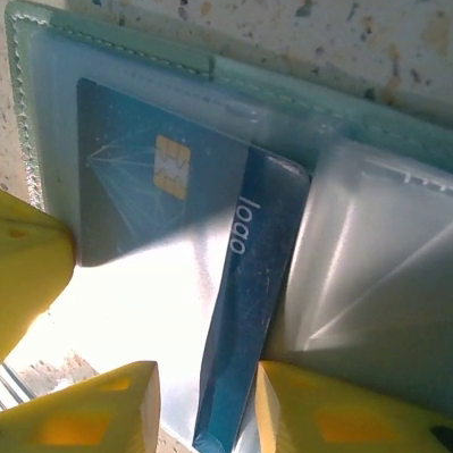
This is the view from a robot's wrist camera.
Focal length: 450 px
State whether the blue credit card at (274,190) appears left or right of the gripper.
right
